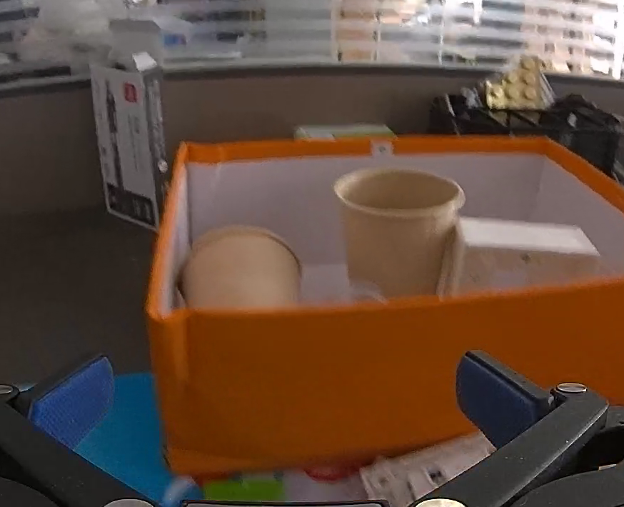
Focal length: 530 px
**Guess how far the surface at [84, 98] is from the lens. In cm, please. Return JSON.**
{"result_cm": 44.1}

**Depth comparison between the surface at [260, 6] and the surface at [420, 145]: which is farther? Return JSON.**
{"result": "surface at [260, 6]"}

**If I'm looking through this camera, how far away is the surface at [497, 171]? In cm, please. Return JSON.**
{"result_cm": 39.3}

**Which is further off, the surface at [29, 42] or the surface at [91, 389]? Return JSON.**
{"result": "surface at [29, 42]"}

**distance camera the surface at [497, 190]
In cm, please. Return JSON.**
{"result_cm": 40.1}

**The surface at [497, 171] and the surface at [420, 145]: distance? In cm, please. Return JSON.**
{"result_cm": 6.9}

